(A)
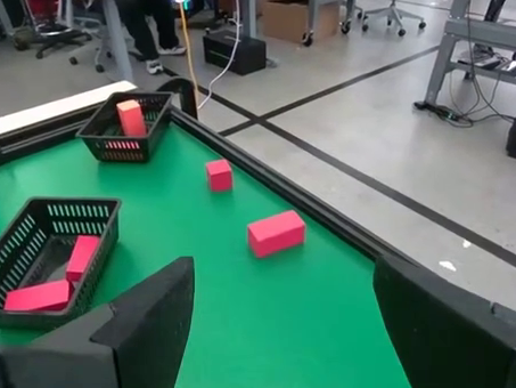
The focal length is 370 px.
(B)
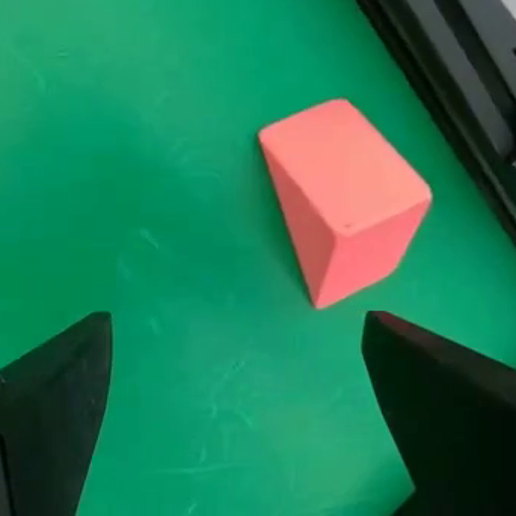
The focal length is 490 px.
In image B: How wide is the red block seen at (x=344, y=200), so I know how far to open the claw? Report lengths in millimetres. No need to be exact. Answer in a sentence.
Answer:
The real-world width of the red block seen at (x=344, y=200) is close to 36 mm.
